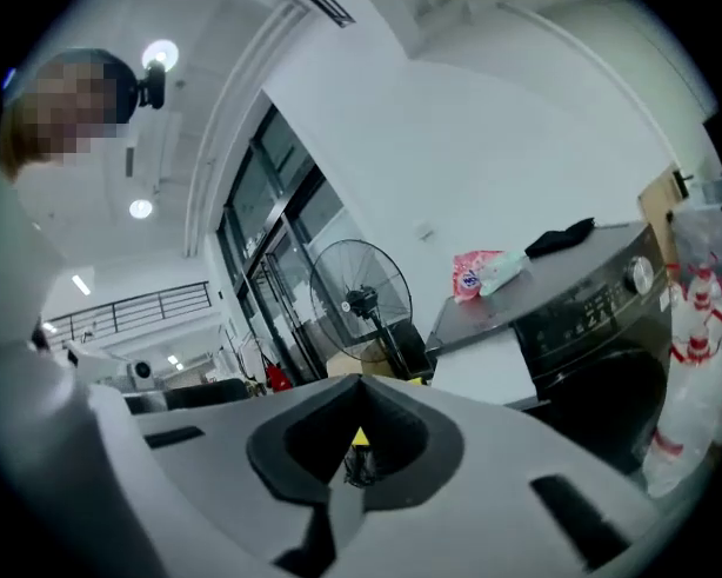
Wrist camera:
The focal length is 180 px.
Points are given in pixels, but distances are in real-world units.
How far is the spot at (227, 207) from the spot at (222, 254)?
Around 116 centimetres, point to point.
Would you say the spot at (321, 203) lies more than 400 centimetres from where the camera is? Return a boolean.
false
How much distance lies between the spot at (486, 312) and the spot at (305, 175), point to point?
Around 221 centimetres, point to point.
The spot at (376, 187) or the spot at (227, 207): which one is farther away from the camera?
Probably the spot at (227, 207).
